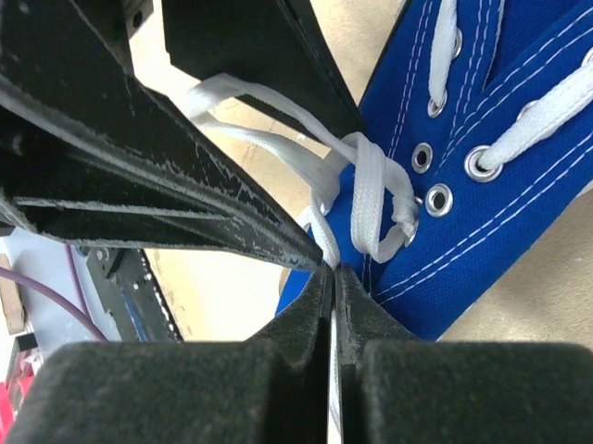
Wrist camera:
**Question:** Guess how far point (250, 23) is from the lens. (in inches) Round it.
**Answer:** Maybe 5 in.

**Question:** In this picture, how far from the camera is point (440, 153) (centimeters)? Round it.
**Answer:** Its depth is about 12 cm.

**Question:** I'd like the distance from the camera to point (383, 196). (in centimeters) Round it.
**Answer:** It's roughly 12 cm from the lens.

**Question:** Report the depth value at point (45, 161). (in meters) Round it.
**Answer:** Close to 0.10 m.

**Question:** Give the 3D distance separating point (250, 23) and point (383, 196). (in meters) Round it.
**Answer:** It comes to 0.06 m.

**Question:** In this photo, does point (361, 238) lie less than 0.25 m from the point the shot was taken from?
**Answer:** Yes

